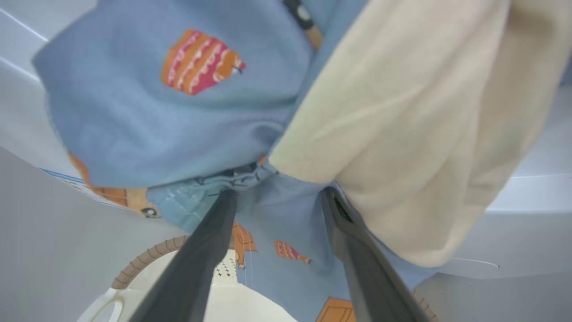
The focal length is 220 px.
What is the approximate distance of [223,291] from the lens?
281 mm

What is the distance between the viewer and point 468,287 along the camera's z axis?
30.4 centimetres

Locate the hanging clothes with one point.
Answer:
(156, 112)

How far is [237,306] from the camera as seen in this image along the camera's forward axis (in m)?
0.28

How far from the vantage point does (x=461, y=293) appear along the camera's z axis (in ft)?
0.99

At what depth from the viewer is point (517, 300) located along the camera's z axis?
298 mm

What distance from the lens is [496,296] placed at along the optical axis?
0.30 meters

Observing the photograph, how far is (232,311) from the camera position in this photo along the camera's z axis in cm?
27.4

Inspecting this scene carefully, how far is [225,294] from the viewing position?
28.1cm
